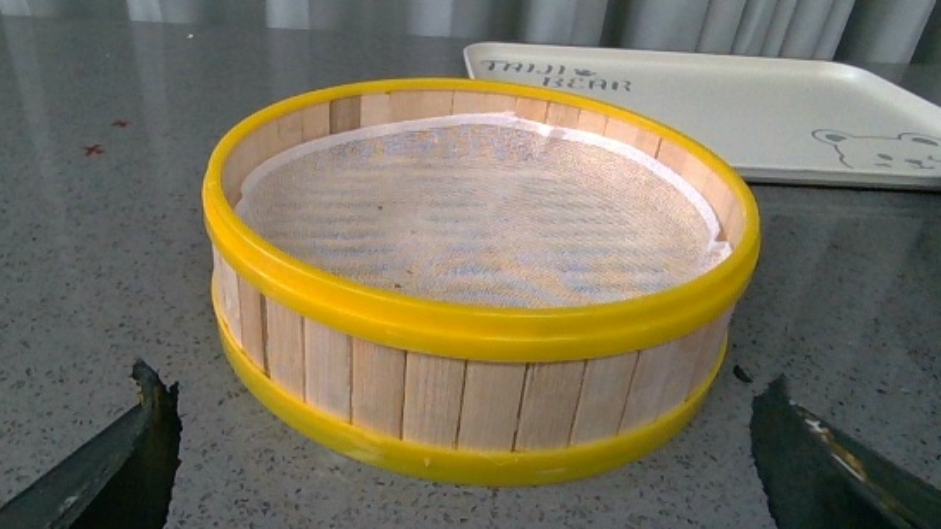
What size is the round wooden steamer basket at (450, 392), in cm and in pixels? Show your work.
Actual span ≈ 17.1 cm
Edge pixels: (215, 250), (729, 314)
Apparent span = √((729 − 215)² + (314 − 250)²) = 518 px
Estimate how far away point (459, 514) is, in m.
0.211
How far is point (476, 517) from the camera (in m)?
0.210
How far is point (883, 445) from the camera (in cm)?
24.7
